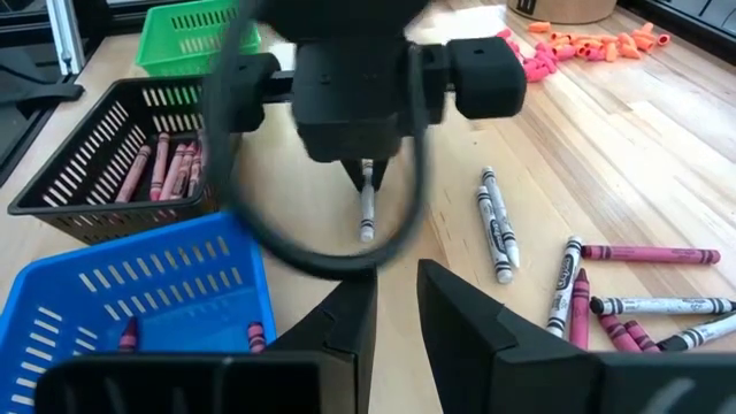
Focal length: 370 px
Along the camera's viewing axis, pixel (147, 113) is 33 centimetres out.
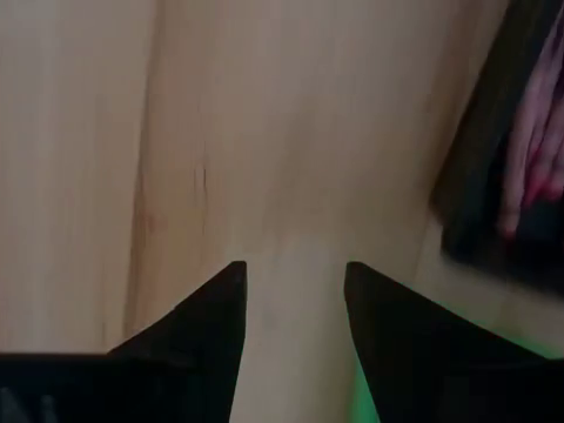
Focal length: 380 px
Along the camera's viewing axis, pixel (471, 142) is 15 centimetres out.
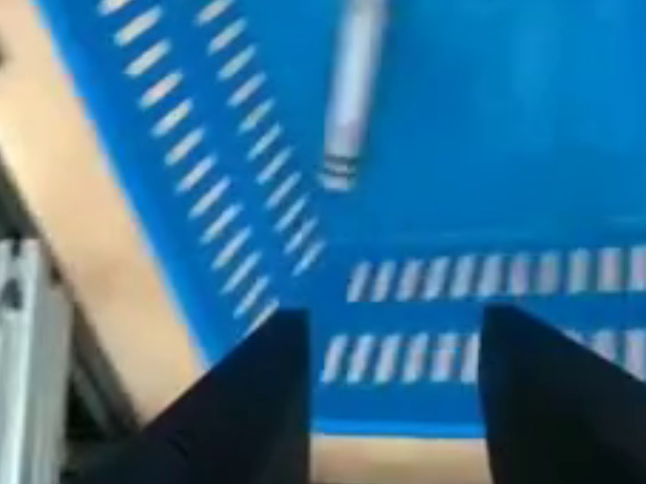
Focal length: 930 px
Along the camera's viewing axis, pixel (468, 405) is 19 centimetres out.
